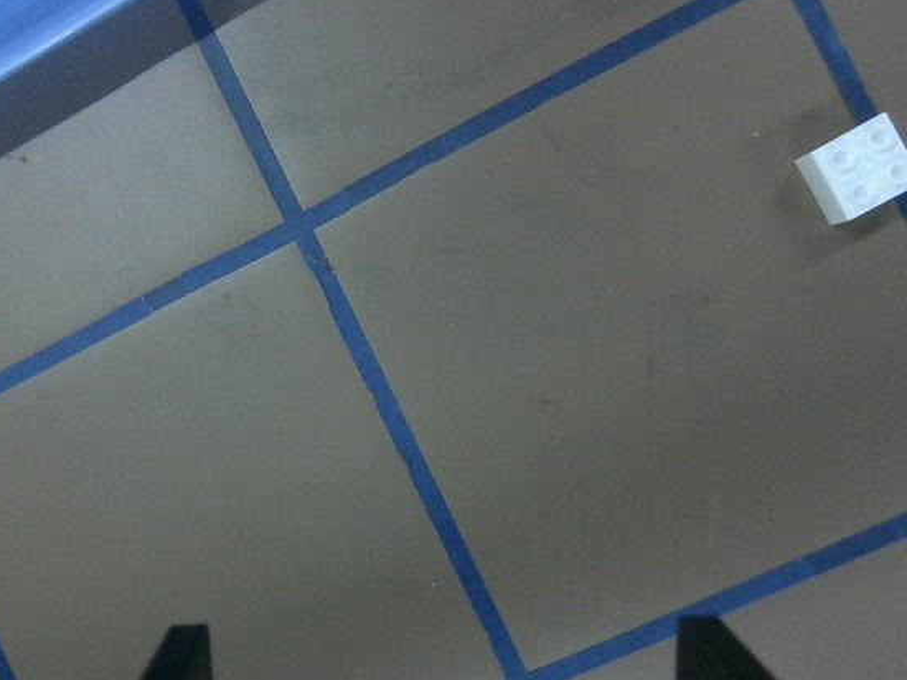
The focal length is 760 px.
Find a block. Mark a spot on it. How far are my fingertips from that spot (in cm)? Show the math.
Where the fingertips would meet: at (440, 644), depth ~ 16.0 cm
Block: at (858, 172), depth ~ 30.6 cm
Forward = object depth - fingertip depth = 30.6 - 16.0 = 14.6 cm
Right of the fingertips ~ 17.8 cm
Down from the fingertips ~ -13.5 cm
Total distance = sqrt(forward**2 + right**2 + down**2) = sqrt(14.6**2 + 17.8**2 + (-13.5)**2) = 26.7 cm
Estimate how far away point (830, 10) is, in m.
0.32
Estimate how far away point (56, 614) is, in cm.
38.6
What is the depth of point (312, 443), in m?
0.36
